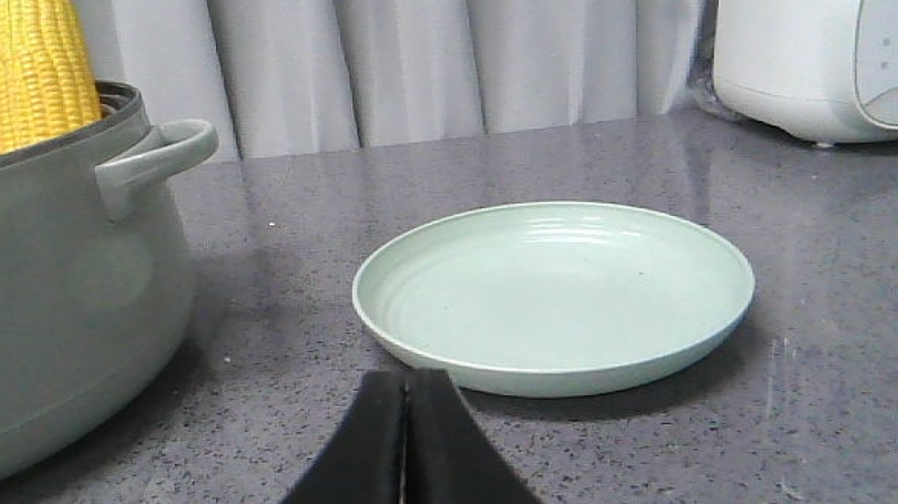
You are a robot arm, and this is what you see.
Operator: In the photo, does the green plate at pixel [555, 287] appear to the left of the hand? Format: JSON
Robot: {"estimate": false}
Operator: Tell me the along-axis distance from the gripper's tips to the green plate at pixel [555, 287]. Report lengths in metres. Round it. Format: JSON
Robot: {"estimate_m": 0.28}
